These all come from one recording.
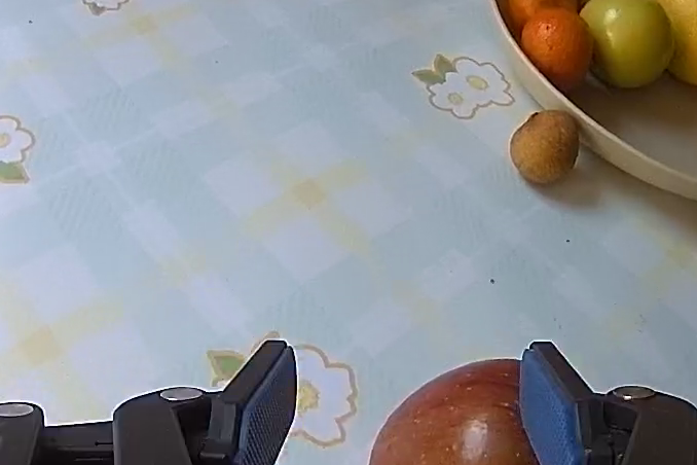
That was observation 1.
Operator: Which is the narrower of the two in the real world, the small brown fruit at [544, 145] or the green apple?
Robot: the small brown fruit
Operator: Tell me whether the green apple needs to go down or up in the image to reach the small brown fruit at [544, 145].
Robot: down
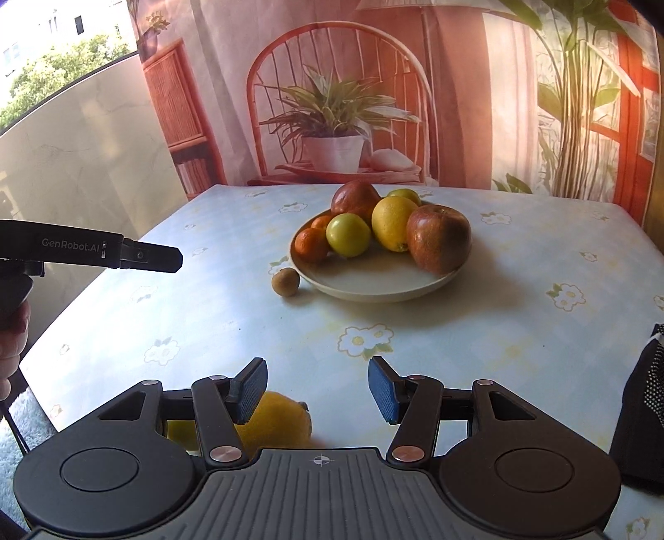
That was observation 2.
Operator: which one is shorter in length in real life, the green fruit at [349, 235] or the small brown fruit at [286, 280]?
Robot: the small brown fruit
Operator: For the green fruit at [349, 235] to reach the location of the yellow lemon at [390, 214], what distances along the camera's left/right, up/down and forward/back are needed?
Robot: right 1.6 in / up 0.8 in / back 0.5 in
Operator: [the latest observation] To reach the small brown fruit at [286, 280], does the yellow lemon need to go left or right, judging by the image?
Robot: left
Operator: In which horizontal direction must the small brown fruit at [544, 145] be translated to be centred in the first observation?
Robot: left
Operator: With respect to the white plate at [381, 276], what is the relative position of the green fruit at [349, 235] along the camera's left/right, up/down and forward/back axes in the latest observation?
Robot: left 1.2 in / up 1.6 in / forward 0.3 in
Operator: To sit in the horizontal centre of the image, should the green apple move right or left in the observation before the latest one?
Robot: left
